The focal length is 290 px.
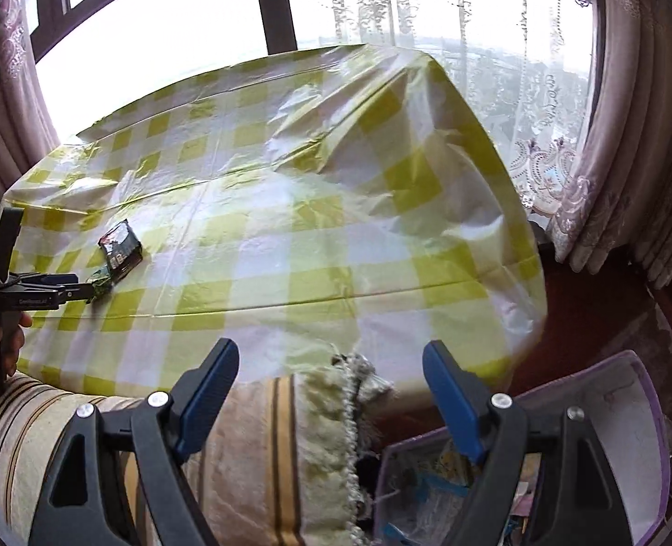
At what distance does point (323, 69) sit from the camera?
44.8 cm

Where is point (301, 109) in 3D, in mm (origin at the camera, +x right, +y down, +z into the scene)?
(-56, -265, 406)

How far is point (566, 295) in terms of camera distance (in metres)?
0.898

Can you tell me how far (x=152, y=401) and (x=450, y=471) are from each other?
28.0cm

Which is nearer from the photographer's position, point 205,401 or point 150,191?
point 205,401

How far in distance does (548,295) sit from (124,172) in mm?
1425

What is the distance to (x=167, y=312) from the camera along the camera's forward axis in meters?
0.241

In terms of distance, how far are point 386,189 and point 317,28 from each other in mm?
578

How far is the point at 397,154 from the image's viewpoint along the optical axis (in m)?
0.287

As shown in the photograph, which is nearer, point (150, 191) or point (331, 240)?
point (331, 240)

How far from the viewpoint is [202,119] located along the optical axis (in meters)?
0.458

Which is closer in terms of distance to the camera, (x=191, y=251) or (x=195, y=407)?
(x=195, y=407)

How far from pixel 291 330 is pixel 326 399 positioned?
7.9 cm

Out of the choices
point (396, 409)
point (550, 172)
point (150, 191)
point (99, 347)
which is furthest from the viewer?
point (550, 172)

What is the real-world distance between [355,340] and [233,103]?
0.504 m

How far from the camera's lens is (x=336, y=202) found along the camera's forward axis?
12.54 inches

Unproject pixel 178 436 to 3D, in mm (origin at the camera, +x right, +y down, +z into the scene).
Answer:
(-44, 46, 61)

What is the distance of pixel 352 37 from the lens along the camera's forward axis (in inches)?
20.54

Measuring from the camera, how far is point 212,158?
16.62 inches

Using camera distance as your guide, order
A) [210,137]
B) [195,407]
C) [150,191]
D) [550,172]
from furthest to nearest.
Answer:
[550,172], [210,137], [150,191], [195,407]

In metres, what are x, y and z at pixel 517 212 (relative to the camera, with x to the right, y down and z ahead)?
(0.190, -0.062, 0.249)

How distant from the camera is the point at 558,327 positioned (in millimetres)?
833

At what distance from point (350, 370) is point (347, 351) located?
0.025 meters
